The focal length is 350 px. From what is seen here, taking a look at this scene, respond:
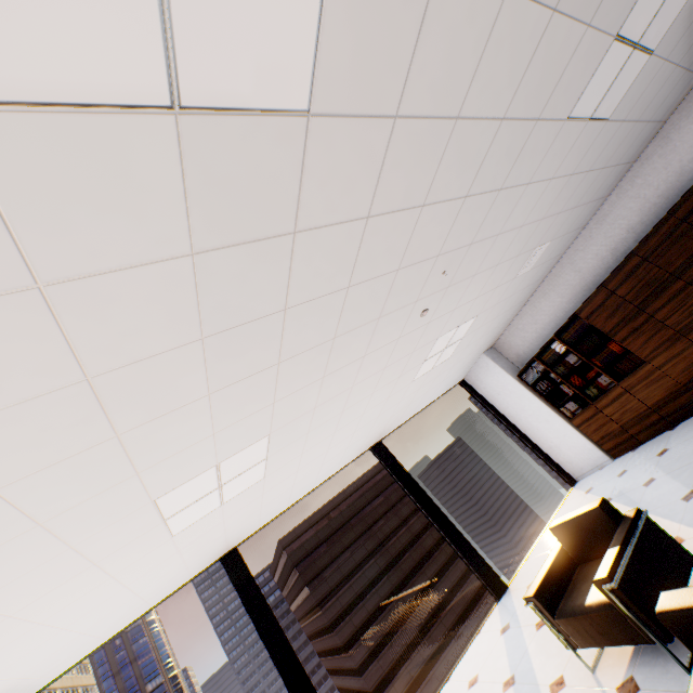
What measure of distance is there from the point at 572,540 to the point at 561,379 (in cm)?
405

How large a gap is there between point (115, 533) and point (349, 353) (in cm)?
221

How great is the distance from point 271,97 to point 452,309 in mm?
3295

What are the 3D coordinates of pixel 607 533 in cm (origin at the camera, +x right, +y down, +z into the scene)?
(219, 157, 290)

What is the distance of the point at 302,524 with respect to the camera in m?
57.4

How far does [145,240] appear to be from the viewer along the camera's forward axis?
49.2 inches

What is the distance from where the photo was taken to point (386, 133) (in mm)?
1639

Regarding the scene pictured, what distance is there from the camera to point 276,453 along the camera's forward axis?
11.7ft

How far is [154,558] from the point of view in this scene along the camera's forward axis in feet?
10.9

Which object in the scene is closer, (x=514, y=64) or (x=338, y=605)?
(x=514, y=64)

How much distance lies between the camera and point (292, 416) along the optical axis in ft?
10.4

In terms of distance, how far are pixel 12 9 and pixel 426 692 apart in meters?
67.1

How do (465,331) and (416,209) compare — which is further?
(465,331)

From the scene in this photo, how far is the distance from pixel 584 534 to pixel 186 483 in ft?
11.3

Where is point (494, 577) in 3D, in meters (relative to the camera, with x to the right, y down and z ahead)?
(2.33, 3.65, 5.47)

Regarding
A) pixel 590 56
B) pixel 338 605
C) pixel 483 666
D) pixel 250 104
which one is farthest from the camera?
pixel 338 605

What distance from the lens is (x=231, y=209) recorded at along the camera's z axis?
1.38 meters

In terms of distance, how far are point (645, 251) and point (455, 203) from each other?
14.1ft

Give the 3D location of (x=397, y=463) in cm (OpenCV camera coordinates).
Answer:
(95, 218, 642)

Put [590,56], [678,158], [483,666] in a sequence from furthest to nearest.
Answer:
1. [678,158]
2. [483,666]
3. [590,56]

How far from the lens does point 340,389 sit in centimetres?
350

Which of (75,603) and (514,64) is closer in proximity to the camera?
(514,64)

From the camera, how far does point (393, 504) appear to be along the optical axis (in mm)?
63031
